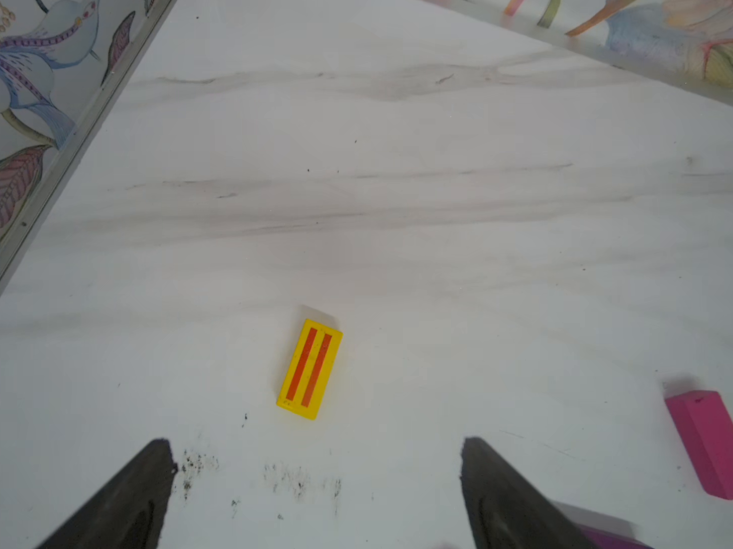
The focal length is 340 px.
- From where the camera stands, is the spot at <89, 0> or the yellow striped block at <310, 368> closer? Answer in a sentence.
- The yellow striped block at <310, 368> is closest.
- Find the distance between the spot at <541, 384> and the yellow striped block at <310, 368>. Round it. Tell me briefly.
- Just about 17 centimeters.
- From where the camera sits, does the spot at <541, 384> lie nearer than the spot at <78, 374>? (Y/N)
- N
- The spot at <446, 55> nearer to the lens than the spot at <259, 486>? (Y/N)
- N
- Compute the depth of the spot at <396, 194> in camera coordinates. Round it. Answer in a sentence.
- It's 29 centimeters away.
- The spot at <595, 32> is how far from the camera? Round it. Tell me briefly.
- Close to 39 centimeters.
